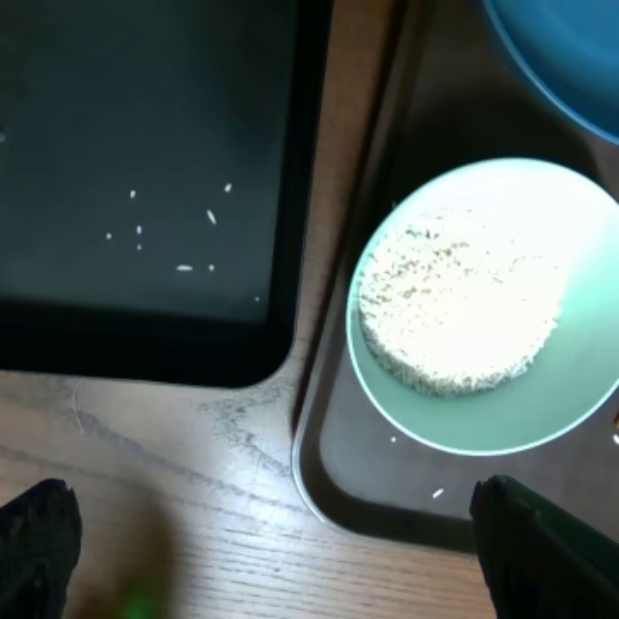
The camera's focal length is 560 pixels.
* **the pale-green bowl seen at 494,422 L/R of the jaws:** right
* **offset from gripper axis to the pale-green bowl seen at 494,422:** 3.9 inches to the right / 3.2 inches down
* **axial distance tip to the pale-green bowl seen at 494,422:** 5.1 inches
